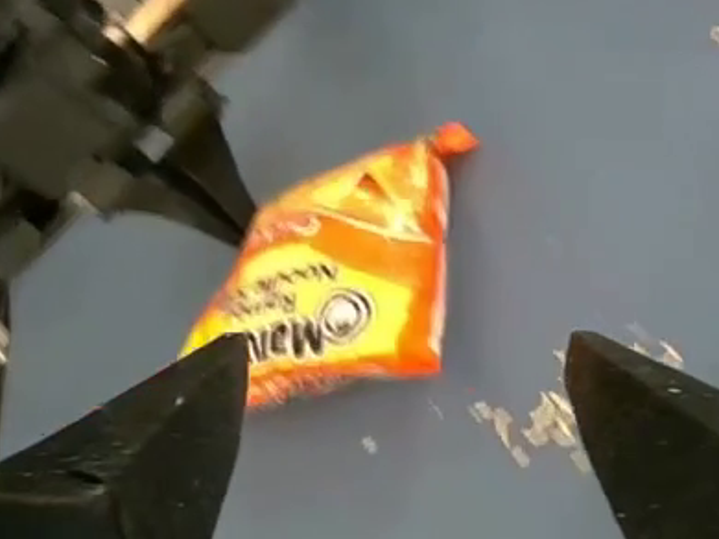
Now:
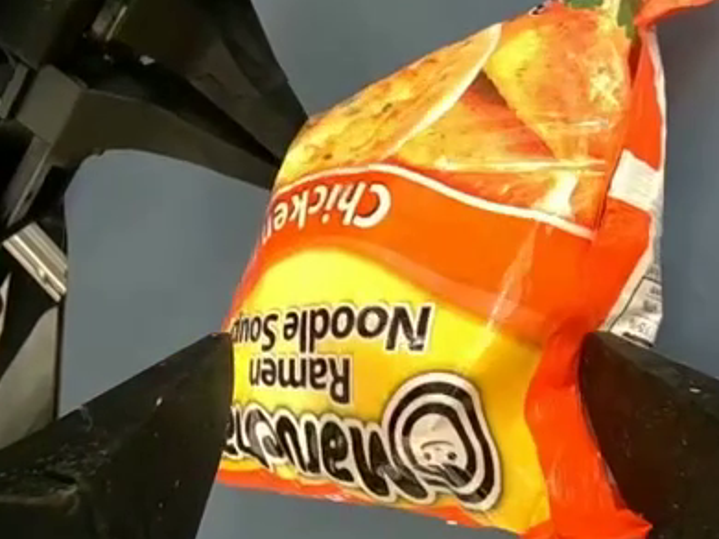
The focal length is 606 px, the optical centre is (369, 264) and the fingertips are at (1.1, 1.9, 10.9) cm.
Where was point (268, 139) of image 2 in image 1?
[234, 213]
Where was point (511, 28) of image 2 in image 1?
[376, 153]
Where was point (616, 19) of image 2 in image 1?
[422, 152]
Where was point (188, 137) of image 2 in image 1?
[188, 208]
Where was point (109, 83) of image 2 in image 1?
[146, 175]
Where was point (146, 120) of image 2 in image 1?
[165, 198]
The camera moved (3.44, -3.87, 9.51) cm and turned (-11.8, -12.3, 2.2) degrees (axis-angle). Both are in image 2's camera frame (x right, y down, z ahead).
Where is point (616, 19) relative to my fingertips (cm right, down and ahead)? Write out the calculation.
In image 1: (422, 152)
Lens distortion: too large to triangulate
Estimated depth: about 10.2 cm
Right of the camera = (x - centre x) * depth / focal length = (616 - 369) * 10.2 / 606 = 4.2 cm
Down from the camera = (y - centre y) * depth / focal length = (19 - 264) * 10.2 / 606 = -4.1 cm
From the fingertips = (right, down, depth) - fingertips = (4.2, -4.1, 10.2) - (1.1, 1.9, 10.9) = (3.1, -6.0, -0.7) cm
If I closed now, would that point be between the fingertips? no
